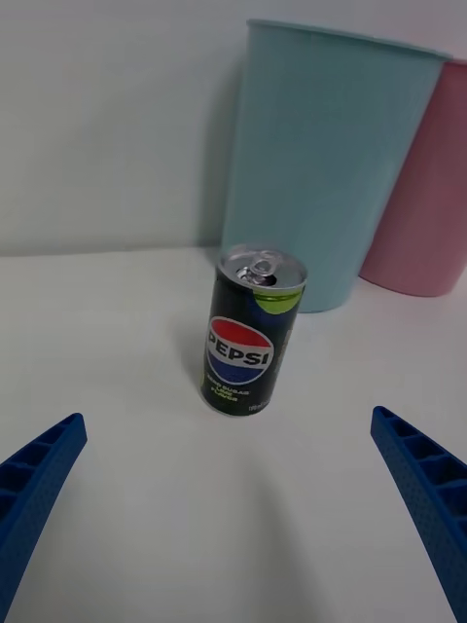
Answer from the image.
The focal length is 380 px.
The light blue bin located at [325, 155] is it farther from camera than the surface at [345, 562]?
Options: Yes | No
Yes
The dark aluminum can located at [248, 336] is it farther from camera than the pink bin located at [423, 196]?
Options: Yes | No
No
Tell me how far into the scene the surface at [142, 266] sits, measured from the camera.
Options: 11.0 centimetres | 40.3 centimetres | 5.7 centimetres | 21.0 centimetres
40.3 centimetres
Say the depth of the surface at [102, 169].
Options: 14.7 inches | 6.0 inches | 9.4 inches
14.7 inches
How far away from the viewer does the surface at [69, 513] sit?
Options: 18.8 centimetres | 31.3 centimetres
18.8 centimetres
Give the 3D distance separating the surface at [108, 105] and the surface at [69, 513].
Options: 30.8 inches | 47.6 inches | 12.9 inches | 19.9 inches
12.9 inches
